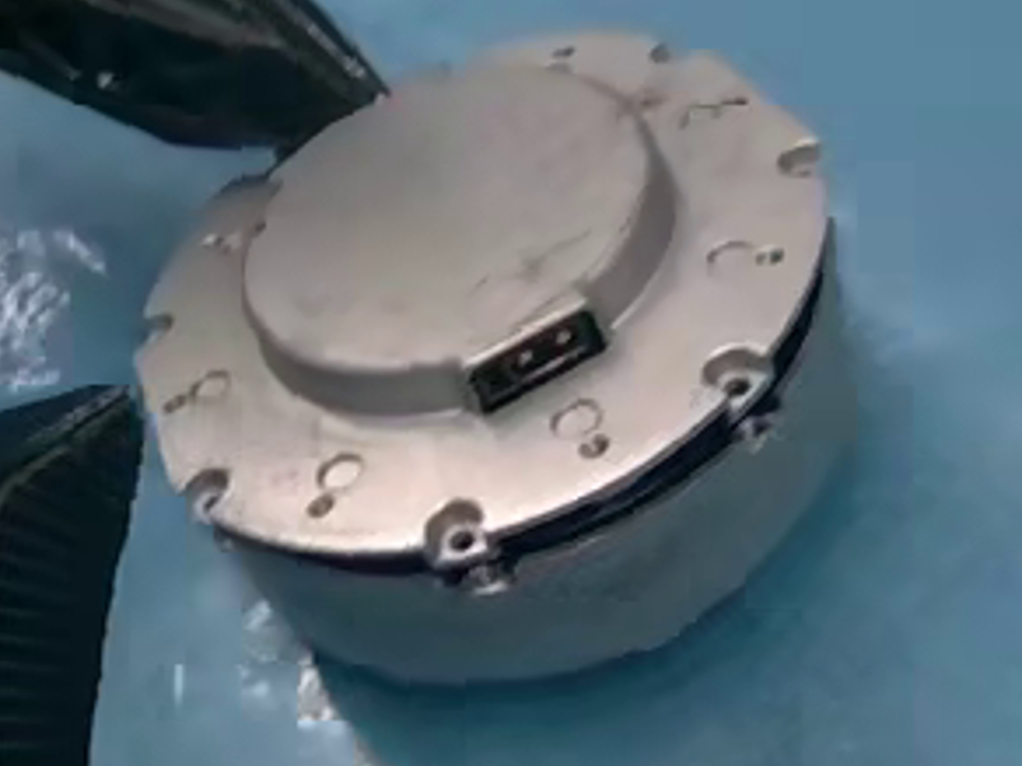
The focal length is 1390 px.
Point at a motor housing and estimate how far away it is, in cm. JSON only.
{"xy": [519, 484], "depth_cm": 14.8}
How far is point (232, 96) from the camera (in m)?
0.192
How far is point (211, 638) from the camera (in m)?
0.195
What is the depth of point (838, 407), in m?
0.169
